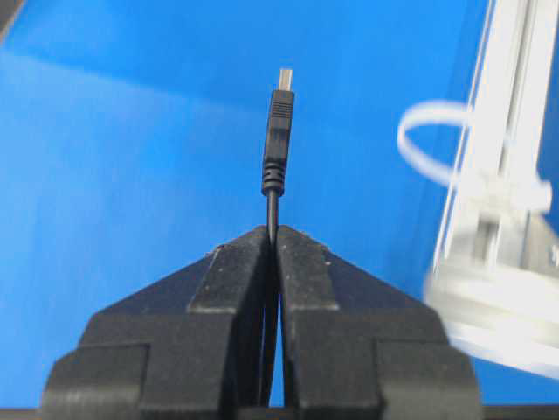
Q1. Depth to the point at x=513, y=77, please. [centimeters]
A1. 25.2 cm

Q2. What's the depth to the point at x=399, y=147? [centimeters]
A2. 26.7 cm

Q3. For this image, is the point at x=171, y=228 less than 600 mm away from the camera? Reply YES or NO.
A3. YES

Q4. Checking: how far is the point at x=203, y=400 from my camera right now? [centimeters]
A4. 6.4 cm

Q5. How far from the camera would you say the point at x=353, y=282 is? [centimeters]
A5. 9.9 cm

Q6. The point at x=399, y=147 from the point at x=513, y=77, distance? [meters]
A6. 0.058 m

